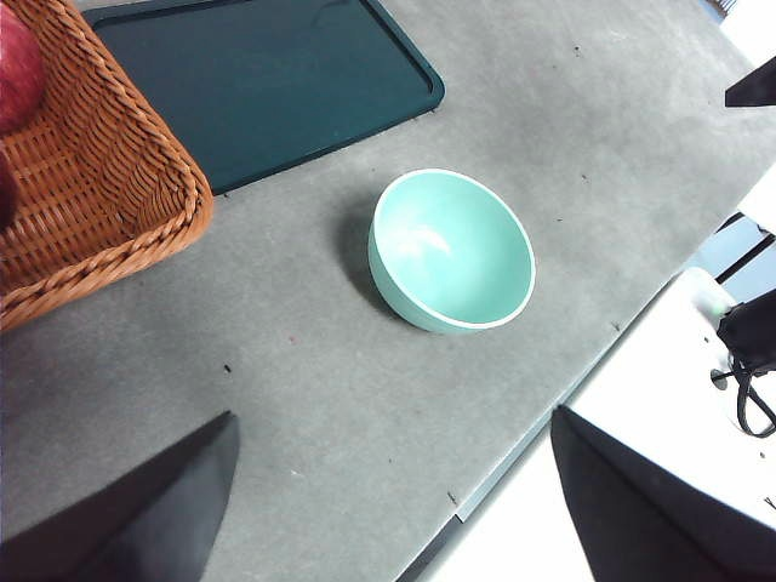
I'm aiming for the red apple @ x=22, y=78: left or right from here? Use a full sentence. Relative to the end effector, the red apple @ x=22, y=78 falls on the left.
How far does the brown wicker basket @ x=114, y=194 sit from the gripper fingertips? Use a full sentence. From the end effector fingertips to the brown wicker basket @ x=114, y=194 it is 27.9 cm.
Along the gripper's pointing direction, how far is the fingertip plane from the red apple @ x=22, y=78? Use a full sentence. The gripper's remaining advance to be level with the red apple @ x=22, y=78 is 20.3 cm.
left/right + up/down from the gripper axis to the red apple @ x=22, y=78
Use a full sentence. To center the red apple @ x=22, y=78 on the tool axis, the gripper moves 19.7 cm to the left and 7.5 cm up.
